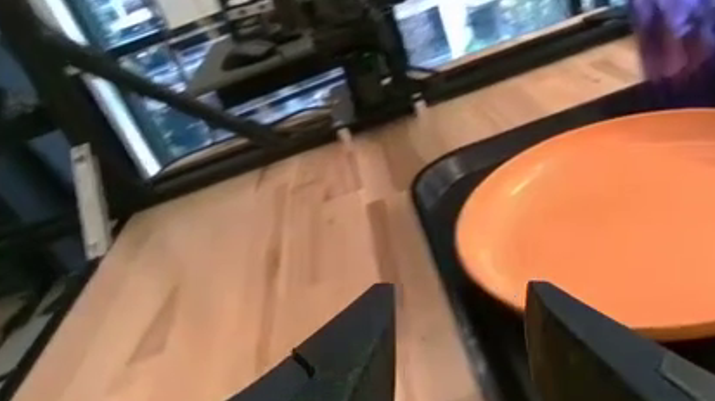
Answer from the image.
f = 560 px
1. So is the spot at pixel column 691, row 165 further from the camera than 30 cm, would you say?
yes
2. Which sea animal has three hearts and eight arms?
An octopus
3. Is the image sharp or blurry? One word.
Blurry
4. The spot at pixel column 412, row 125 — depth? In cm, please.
The depth is 71.8 cm.
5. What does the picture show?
A gripper is above a wooden tabletop beside an orange plate on a black tray, with dark equipment and windows in the background.
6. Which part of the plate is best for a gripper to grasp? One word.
Rim
